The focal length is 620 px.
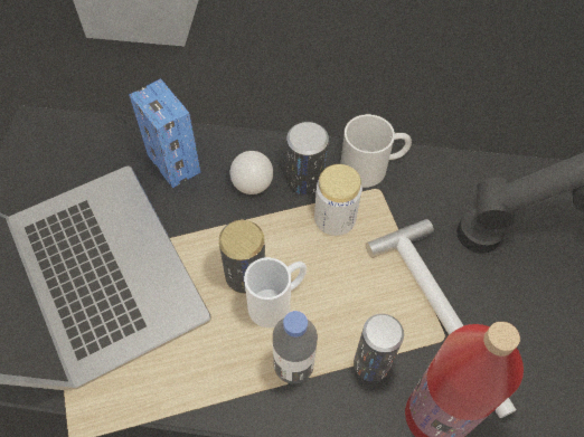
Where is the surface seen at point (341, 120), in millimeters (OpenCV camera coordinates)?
(161, -320, 2027)

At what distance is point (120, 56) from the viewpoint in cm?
217.3

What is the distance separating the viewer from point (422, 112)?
2.047 meters

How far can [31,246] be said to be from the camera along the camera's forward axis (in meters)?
0.996

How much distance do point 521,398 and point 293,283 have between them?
1.199 feet

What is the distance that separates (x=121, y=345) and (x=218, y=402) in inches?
6.66

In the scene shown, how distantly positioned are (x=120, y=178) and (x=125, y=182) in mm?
15

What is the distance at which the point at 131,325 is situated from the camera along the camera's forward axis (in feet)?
3.037

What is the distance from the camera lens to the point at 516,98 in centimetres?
208.1

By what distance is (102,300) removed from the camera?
948 millimetres

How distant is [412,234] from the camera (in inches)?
39.47

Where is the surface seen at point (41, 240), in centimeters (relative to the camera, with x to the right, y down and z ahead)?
(-41.1, 3.7, 100.2)

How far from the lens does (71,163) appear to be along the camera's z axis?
1.103 meters

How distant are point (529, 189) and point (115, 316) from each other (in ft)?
2.084

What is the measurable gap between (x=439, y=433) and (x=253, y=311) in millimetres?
303

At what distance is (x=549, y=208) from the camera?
1064mm

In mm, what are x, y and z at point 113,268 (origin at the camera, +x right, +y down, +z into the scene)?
(-285, 80, 976)

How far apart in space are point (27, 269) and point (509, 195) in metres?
0.748
